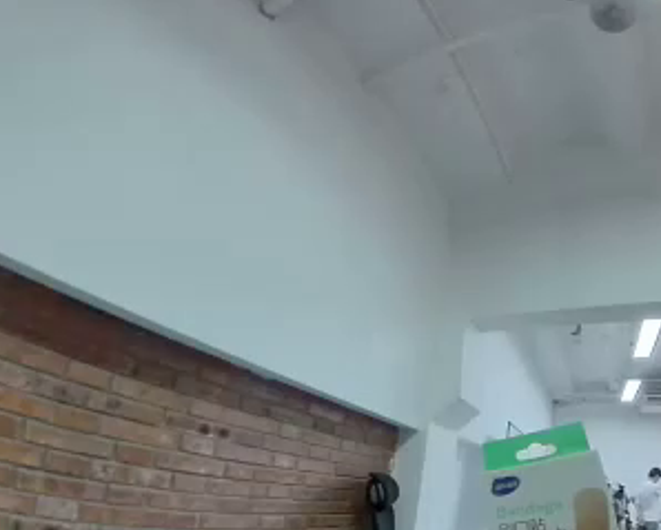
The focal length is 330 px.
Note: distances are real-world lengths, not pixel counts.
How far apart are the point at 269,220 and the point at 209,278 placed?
0.310 m

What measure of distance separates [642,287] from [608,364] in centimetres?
391.9

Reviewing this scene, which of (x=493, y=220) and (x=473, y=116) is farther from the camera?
(x=493, y=220)

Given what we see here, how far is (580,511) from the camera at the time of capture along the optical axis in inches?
4.34

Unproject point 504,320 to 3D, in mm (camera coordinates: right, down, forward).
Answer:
(1000, 275, 1768)

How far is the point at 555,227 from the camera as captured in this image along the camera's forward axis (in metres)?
1.827

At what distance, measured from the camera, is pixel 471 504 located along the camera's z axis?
1.932 m

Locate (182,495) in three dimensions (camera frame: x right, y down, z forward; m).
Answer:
(-0.463, 0.637, 0.794)

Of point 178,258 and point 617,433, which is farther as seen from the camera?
point 617,433

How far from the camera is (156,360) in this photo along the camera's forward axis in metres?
0.886

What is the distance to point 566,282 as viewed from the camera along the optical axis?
1593 mm

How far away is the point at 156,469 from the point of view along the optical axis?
77.3 centimetres

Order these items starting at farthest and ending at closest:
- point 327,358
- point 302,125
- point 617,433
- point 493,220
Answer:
point 617,433, point 493,220, point 302,125, point 327,358

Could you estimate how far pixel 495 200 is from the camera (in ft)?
7.339

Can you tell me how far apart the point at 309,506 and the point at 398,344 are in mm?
859

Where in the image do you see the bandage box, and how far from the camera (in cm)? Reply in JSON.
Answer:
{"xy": [544, 500], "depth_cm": 12.5}

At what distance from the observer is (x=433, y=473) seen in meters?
1.473

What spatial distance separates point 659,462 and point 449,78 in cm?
674.9
